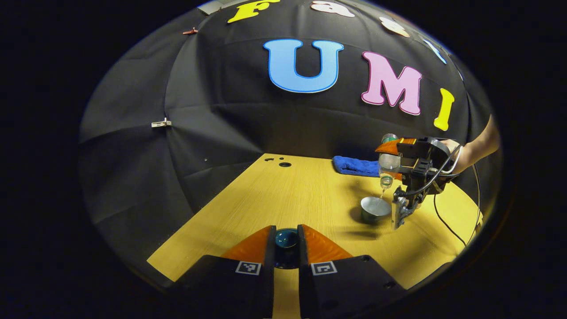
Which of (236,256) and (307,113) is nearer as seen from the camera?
(236,256)

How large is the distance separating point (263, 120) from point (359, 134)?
0.462 metres

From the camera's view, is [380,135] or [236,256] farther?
[380,135]

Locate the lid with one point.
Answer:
[286,239]

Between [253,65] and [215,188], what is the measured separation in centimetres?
72.1

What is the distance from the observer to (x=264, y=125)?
2.169 feet

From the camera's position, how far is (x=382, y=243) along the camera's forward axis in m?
0.203

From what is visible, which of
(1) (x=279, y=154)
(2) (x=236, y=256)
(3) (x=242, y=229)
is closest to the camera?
(2) (x=236, y=256)

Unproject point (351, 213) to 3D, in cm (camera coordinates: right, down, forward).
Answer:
(16.5, 14.9, 32.3)

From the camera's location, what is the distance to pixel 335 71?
1.504 feet

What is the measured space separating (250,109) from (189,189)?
541 mm

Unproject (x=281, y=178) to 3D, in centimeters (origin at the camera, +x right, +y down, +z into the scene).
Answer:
(-1.9, 6.6, 52.2)

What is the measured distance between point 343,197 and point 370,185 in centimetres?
16.5

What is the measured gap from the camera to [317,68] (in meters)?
0.463

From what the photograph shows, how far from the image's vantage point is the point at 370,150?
0.643 m

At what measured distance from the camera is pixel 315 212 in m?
0.332

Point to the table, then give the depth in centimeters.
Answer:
[305,195], 41.4 centimeters

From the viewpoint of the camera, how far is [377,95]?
1.568 feet

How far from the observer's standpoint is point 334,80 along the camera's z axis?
1.589 ft
